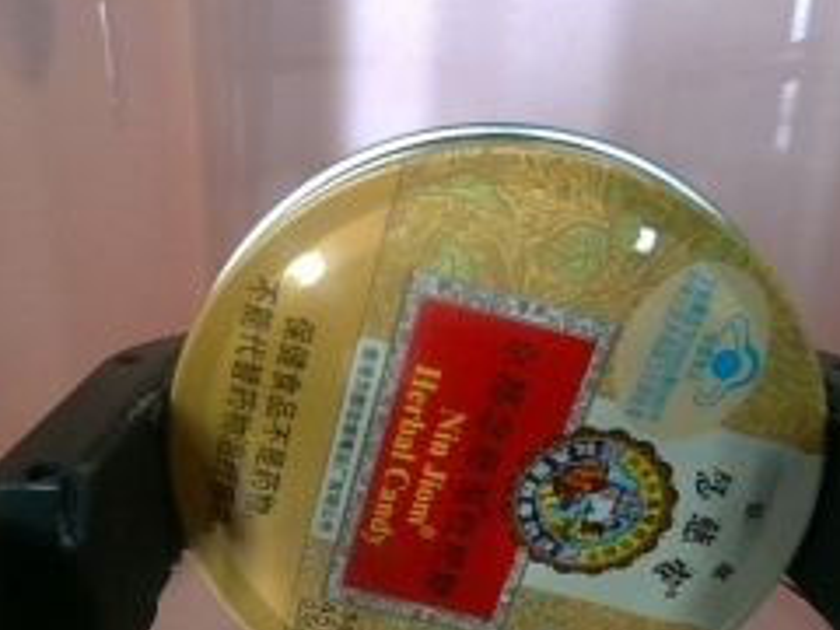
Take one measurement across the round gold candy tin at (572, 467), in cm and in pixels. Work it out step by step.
True span ≈ 6.8 cm
Edges: (215, 288), (781, 572)
Span in the image = sqrt((781 - 215)^2 + (572 - 288)^2) = 633 px
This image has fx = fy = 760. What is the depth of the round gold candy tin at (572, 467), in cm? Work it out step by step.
Depth = focal length * true span / span in the image = 760 * 6.8 / 633 = 8.2 cm
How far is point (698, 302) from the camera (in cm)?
7.4
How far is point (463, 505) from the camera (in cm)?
8.1
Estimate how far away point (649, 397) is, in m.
0.08
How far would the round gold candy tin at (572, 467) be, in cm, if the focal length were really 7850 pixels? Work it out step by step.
Depth = focal length * true span / span in the image = 7850 * 6.8 / 633 = 84.3 cm
